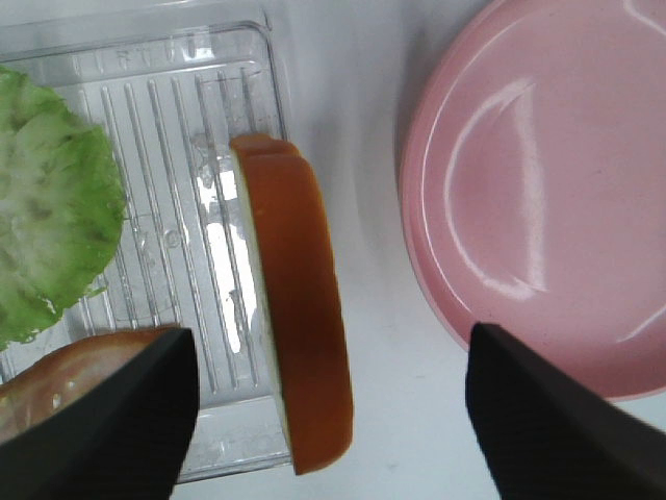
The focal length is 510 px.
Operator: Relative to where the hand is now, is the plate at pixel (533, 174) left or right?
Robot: The answer is right.
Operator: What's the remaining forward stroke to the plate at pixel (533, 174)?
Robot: About 15.3 centimeters.
